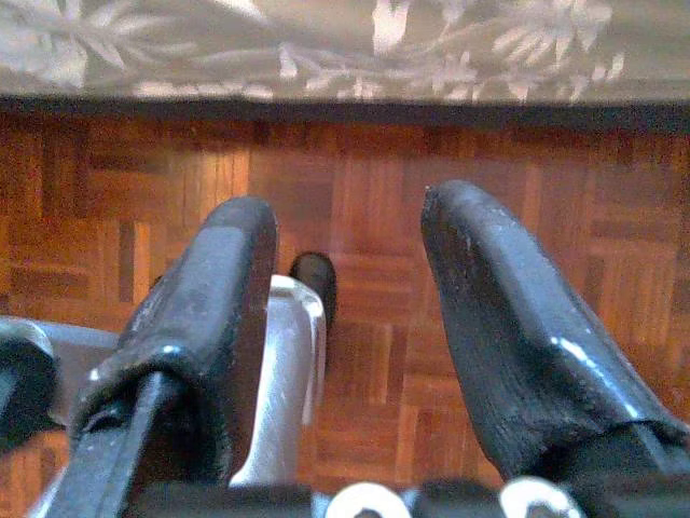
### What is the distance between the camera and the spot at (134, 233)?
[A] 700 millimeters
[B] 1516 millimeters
A

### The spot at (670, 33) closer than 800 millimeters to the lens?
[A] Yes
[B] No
A

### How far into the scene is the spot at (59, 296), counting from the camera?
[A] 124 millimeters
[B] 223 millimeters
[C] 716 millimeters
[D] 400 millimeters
C

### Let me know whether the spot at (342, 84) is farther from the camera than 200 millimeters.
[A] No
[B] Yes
B

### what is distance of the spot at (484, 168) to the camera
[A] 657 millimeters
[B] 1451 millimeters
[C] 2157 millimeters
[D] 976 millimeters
A

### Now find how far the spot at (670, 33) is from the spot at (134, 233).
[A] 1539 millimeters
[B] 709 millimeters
B

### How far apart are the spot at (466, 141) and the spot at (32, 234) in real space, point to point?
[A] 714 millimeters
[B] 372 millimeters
A

